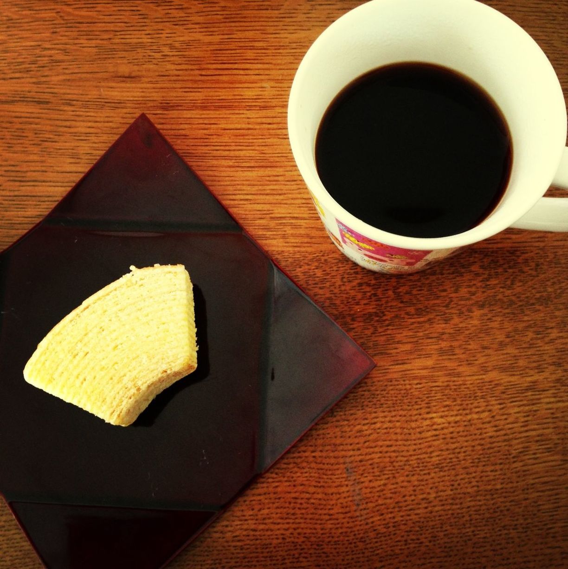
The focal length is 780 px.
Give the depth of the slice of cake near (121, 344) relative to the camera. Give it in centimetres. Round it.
31 centimetres
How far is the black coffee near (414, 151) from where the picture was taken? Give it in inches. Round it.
11 inches
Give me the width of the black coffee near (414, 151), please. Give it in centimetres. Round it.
7 centimetres
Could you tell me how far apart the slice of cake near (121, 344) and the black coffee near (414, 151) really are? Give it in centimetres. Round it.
13 centimetres
